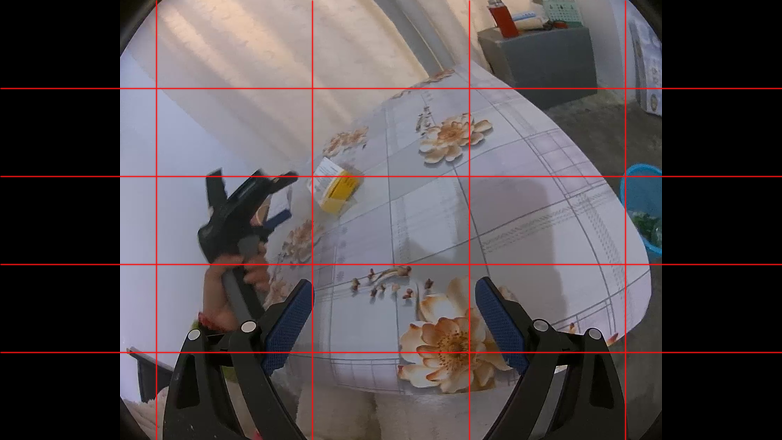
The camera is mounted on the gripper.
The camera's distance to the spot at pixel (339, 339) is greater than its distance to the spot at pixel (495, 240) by 4.4 cm.
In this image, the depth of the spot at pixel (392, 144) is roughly 37.2 cm.
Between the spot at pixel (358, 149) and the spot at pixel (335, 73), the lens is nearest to the spot at pixel (358, 149).
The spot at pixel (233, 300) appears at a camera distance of 19.1 cm.
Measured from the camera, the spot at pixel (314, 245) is 35.5 cm away.
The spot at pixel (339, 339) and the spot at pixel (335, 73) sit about 109.6 cm from each other.
